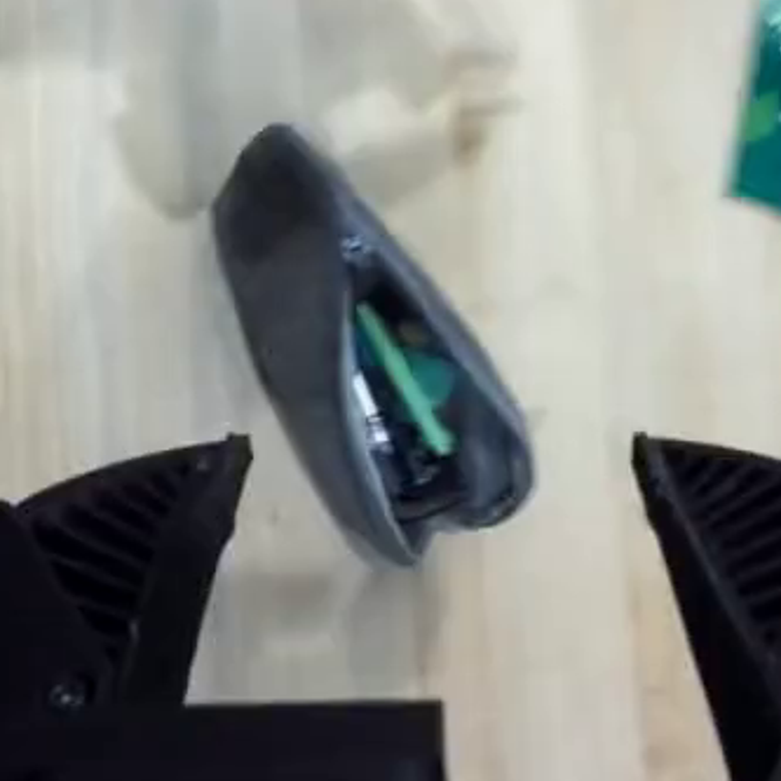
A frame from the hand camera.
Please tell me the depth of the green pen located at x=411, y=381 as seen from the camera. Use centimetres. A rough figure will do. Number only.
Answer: 46
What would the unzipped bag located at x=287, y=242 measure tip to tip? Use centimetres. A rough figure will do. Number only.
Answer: 23
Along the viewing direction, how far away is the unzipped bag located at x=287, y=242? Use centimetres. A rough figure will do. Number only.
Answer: 42
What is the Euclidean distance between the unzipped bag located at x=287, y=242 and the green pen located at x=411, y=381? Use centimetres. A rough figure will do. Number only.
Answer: 10
